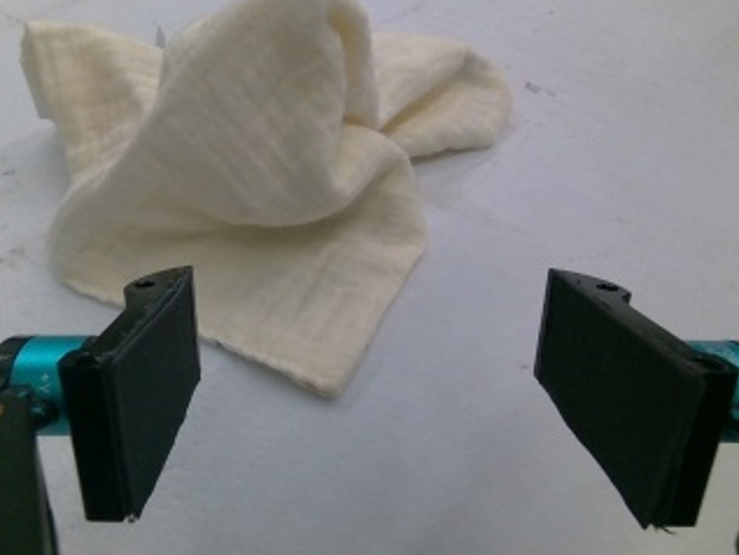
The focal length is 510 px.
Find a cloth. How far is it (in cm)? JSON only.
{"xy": [271, 171], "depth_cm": 15.4}
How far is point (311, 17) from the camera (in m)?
0.137
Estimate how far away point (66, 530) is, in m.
0.130
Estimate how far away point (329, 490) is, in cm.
13.4
